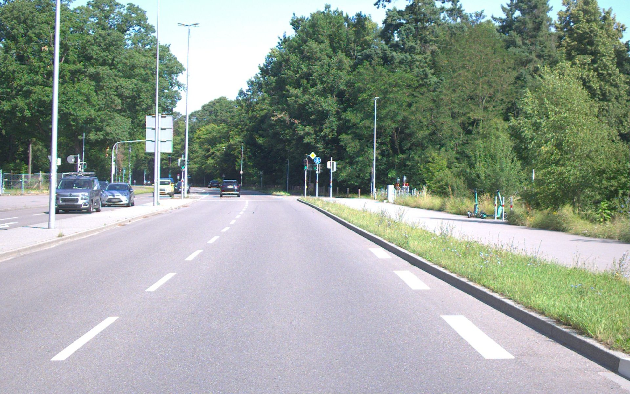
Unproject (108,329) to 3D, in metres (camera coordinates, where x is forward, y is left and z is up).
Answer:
(11.54, 2.10, -1.39)

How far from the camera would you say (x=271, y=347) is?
10.3m

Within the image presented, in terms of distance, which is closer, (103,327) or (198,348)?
(198,348)

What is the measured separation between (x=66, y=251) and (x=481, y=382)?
17451 millimetres

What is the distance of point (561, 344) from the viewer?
34.2ft

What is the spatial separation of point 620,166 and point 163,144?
3544 cm

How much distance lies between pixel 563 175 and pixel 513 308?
27.5 m

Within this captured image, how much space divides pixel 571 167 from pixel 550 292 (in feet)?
86.2

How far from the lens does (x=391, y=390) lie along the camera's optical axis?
26.9 feet

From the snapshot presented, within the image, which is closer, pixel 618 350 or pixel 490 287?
pixel 618 350

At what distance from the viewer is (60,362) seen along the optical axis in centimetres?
945

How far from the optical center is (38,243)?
25366mm

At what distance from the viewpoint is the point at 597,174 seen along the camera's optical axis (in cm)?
3390

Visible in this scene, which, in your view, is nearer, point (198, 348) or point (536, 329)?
point (198, 348)

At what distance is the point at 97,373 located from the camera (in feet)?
29.4

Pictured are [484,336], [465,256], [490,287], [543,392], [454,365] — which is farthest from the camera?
[465,256]

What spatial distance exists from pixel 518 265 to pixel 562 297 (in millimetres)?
4492

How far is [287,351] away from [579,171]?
29910 mm

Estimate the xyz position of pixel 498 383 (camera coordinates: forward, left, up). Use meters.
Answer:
(8.48, -1.40, -1.42)

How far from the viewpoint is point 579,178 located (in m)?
38.3

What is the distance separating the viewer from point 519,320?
1225 centimetres

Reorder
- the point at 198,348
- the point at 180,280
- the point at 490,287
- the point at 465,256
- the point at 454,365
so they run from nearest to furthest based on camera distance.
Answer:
the point at 454,365 < the point at 198,348 < the point at 490,287 < the point at 180,280 < the point at 465,256

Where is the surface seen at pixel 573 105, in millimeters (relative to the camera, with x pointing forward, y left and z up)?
(39203, -9082, 3033)
